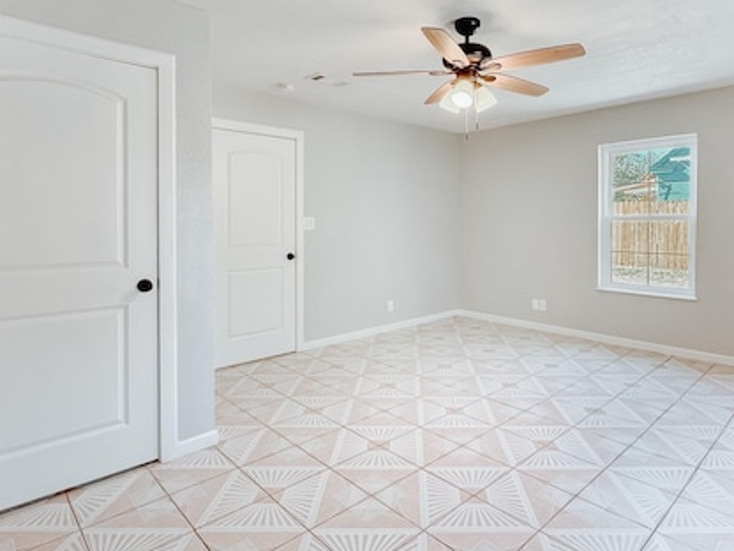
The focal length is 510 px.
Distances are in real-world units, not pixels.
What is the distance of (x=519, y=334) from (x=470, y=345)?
0.72 meters

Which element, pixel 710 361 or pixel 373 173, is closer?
pixel 710 361

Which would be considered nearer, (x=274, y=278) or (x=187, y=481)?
(x=187, y=481)

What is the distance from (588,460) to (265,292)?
9.81 ft

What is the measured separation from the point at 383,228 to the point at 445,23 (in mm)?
2934

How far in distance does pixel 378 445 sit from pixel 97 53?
243 centimetres

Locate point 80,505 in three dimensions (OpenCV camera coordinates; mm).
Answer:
(-1239, 990, 2437)

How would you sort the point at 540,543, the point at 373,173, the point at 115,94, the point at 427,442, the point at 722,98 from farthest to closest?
the point at 373,173
the point at 722,98
the point at 427,442
the point at 115,94
the point at 540,543

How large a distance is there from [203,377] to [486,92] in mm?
2272

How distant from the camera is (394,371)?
4262 mm

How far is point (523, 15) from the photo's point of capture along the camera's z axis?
2.59 m

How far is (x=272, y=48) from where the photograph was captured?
10.8 ft

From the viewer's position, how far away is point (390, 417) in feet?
10.9

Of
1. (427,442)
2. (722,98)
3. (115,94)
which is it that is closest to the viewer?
(115,94)

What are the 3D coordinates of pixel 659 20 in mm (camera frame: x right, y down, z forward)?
(1664, -1452, 2628)

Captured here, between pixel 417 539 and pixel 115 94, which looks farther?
pixel 115 94

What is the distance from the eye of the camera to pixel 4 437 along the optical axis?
2347 mm

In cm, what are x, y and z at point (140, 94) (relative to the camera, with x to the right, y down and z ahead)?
(-111, -90, 253)

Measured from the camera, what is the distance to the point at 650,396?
350 centimetres

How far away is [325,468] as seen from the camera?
2.68m

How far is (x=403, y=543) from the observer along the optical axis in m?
2.06

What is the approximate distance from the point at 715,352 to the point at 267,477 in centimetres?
384

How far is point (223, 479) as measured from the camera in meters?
2.62
